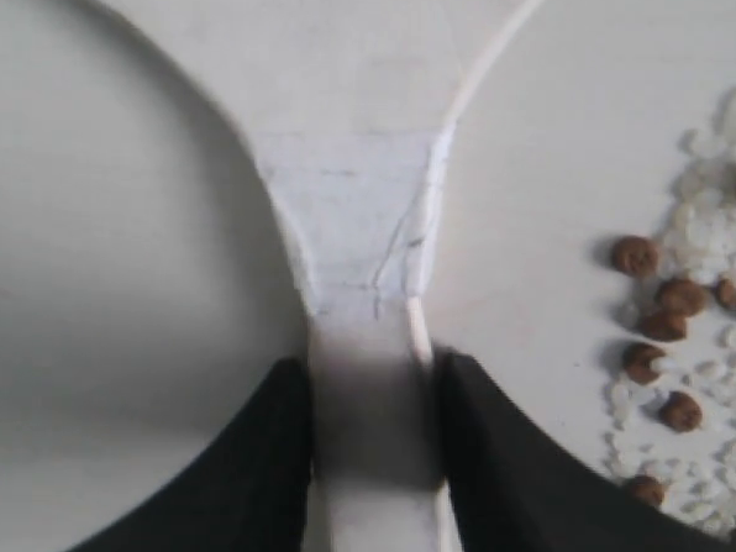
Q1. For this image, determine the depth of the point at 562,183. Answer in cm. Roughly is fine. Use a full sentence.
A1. The distance between the lens and the point at 562,183 is 11 centimetres.

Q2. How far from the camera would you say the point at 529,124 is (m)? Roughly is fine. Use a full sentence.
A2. The point at 529,124 has a depth from the camera of 0.11 metres.

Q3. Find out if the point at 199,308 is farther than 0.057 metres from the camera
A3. yes

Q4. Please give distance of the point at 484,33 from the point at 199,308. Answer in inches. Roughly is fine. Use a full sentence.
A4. The estimated distance from the point at 199,308 to the point at 484,33 is 3 inches.

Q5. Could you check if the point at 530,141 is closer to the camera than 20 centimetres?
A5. yes

